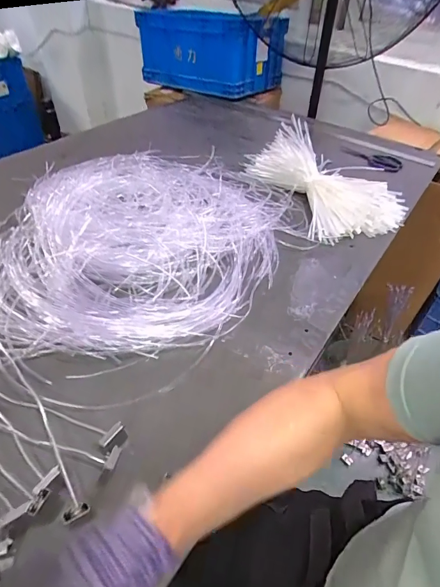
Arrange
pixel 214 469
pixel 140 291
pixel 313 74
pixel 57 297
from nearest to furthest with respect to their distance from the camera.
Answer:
pixel 214 469 < pixel 57 297 < pixel 140 291 < pixel 313 74

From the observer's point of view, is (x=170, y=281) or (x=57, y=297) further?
(x=170, y=281)

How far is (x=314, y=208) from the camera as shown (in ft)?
2.838

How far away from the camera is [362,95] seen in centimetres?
150.0

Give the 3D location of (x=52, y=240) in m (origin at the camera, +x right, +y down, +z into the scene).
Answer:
(-0.307, -0.096, 0.676)

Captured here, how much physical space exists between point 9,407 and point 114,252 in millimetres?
309

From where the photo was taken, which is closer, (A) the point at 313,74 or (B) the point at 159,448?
(B) the point at 159,448

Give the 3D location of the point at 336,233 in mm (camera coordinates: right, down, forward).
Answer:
(257, -133, 795)

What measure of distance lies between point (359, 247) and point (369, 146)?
570 mm

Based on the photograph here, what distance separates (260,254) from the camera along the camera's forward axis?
746 millimetres

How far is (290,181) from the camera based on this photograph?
929 mm

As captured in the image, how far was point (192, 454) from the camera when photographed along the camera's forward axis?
0.470 metres

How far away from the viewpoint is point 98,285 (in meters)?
0.651

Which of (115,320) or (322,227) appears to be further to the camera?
(322,227)

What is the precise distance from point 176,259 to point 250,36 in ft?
3.504

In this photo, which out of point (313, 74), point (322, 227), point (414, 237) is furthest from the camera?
point (313, 74)

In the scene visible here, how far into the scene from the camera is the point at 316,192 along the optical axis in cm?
86.7

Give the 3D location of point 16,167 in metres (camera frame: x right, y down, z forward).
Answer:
(-0.553, -0.342, 1.012)

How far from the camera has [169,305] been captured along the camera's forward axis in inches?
24.13

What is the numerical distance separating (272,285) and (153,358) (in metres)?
0.274

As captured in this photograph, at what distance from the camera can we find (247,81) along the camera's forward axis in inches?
58.37

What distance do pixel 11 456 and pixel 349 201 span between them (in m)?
0.771

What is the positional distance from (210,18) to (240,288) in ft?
3.955
